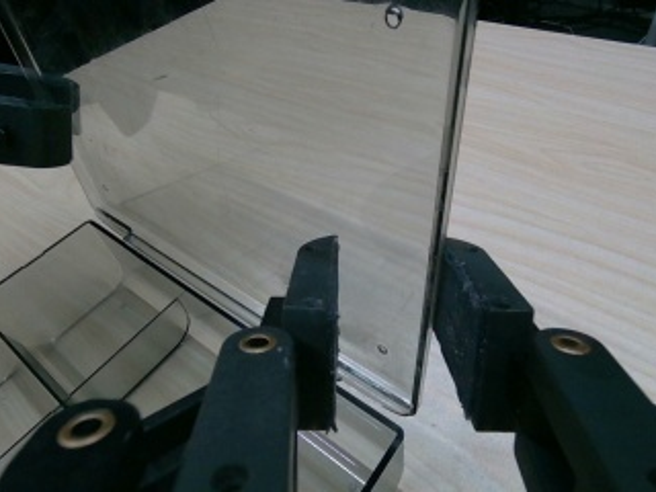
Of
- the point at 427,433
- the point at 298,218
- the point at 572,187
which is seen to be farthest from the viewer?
the point at 572,187

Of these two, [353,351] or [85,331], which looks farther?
[85,331]

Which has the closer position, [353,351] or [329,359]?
[329,359]

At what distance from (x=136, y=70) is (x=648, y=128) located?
30.0 cm

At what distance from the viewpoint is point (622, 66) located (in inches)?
12.89

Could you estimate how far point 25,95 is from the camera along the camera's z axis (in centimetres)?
18.6

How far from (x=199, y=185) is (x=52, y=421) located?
0.098 metres

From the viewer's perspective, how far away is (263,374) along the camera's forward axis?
6.2 centimetres

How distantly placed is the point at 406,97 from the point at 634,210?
22.6 centimetres

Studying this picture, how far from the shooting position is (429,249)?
82mm

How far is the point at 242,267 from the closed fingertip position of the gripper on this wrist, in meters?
0.068

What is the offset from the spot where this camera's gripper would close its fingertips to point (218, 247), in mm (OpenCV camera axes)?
(-54, -6, 54)

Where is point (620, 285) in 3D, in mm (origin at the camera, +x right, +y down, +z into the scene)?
(138, 19, 203)

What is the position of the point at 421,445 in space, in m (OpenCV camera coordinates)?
(0.036, 0.078, 0.171)

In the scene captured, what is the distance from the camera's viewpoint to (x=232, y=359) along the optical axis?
6.5 centimetres

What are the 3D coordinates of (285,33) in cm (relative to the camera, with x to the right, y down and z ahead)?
(-0.7, -3.6, 7.6)

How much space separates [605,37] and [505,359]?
189.4 centimetres

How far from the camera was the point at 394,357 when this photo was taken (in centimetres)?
11.0

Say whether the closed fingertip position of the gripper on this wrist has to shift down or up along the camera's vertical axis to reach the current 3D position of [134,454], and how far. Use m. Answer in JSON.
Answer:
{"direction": "down", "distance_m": 0.020}

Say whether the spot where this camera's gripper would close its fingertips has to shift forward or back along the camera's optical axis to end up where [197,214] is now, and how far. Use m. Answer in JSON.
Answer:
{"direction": "forward", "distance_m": 0.052}

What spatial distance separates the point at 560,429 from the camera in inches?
2.26

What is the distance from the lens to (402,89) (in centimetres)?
6.6

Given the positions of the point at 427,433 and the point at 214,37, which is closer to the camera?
the point at 214,37

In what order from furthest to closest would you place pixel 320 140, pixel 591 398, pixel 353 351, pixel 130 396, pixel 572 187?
1. pixel 572 187
2. pixel 130 396
3. pixel 353 351
4. pixel 320 140
5. pixel 591 398

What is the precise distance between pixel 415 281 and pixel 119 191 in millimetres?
157

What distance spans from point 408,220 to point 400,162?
1.1 cm

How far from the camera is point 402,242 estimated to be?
0.085 metres
